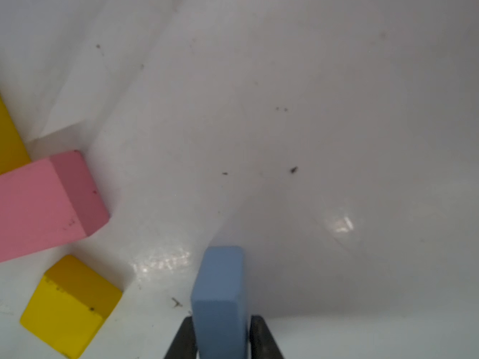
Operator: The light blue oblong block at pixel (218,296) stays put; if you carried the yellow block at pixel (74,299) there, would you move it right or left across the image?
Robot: right
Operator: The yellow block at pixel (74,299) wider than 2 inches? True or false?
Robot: false
